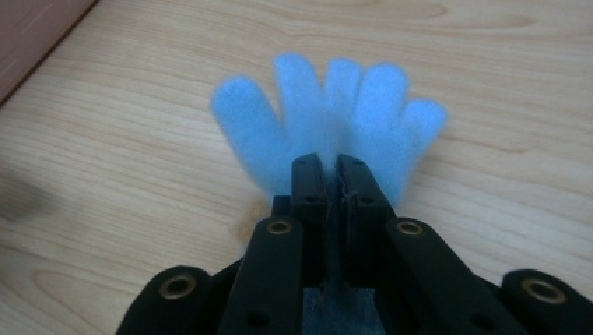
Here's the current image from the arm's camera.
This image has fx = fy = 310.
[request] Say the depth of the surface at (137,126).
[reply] That's 17.6 centimeters.
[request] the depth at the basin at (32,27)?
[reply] 19.4 centimeters, roughly.
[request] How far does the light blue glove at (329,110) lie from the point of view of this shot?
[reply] I'd say 13.6 centimeters.
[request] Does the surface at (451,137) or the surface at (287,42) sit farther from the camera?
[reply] It's the surface at (287,42).
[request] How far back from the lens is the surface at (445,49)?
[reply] I'd estimate 18.0 centimeters.
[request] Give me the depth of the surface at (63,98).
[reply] I'd estimate 19.1 centimeters.
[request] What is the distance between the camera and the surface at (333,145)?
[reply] Roughly 12.2 centimeters.
